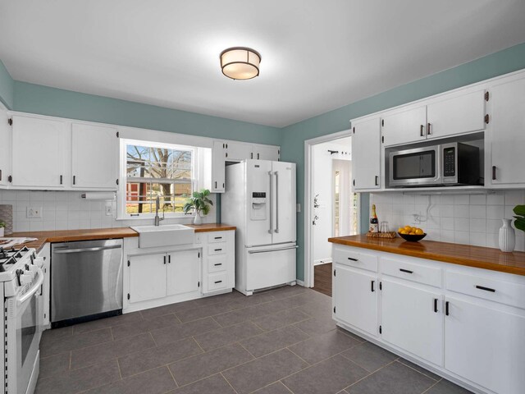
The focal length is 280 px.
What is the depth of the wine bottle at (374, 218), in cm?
312.9
